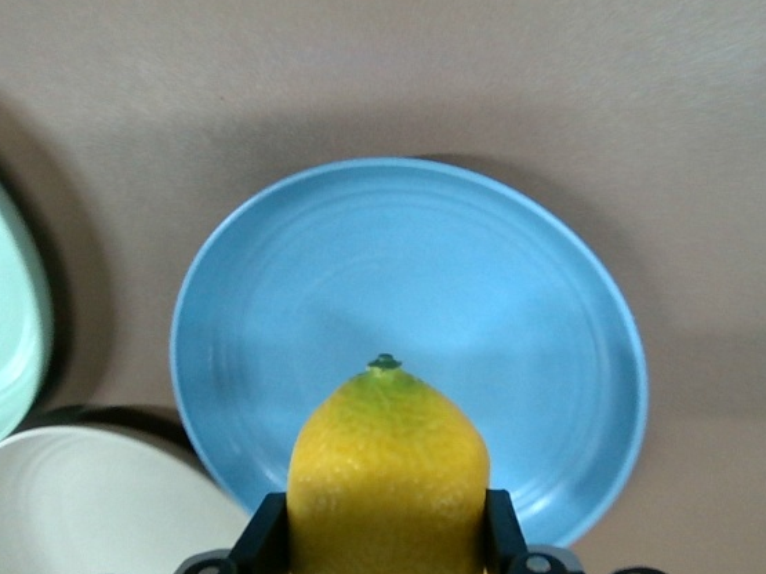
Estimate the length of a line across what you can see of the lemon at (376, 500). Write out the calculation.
Actual span ≈ 5.3 cm
Edges: (286, 500), (485, 500)
Apparent span = 485 - 286 = 199 px
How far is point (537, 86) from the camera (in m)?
0.195
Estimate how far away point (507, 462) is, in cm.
24.3
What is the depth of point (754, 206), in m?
0.198
